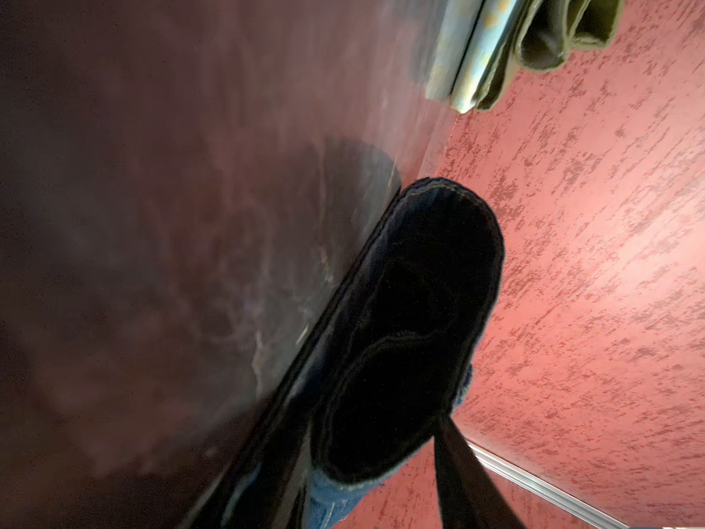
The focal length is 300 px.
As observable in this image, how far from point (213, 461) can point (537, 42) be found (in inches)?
7.97

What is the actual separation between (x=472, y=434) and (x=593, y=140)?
840 millimetres

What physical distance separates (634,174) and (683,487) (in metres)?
0.734

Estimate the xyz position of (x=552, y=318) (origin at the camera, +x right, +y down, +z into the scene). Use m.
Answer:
(0.360, 0.090, 0.507)

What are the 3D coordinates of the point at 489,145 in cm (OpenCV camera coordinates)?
(19.0, -15.3, 39.5)

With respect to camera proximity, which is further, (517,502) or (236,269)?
(517,502)

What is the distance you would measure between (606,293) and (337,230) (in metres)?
0.541

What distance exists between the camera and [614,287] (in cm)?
42.4

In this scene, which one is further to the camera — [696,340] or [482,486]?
[696,340]

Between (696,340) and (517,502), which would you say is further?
(517,502)

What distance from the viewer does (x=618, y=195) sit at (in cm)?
35.6

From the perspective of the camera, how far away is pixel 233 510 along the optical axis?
0.067 m

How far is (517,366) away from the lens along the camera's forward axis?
2.042 feet

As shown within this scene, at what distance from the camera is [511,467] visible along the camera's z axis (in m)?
0.888

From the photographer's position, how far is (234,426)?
6.4cm

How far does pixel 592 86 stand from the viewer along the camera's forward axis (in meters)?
0.311

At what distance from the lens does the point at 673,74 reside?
276 millimetres
